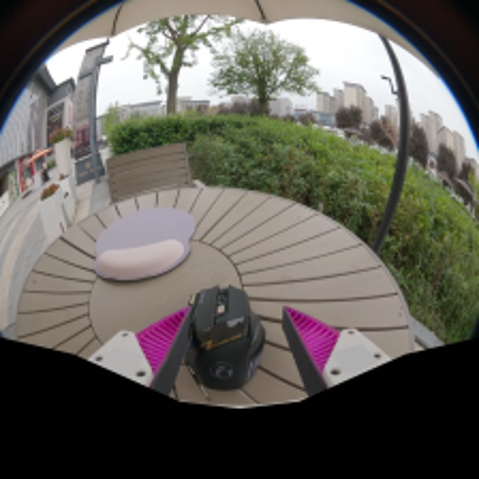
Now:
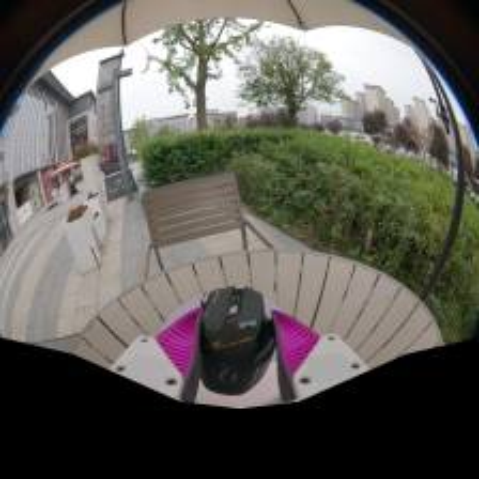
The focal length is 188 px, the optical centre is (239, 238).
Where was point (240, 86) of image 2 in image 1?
[213, 74]
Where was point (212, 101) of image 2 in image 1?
[185, 88]
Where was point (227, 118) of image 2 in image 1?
[199, 106]
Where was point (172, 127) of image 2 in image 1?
[143, 113]
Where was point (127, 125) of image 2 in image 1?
[100, 111]
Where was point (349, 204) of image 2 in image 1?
[301, 180]
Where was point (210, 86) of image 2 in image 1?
[183, 73]
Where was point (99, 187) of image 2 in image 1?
[70, 169]
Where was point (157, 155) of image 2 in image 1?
[125, 136]
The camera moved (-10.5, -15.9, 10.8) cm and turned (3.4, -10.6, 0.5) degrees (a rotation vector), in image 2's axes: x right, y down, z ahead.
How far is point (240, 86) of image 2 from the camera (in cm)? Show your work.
Match in image 1: (213, 74)
Lens distortion: too large to triangulate
Depth by eye ≈ 395.0 cm
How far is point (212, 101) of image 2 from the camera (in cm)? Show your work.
Match in image 1: (185, 88)
Lens distortion: too large to triangulate
Depth by eye ≈ 393.5 cm
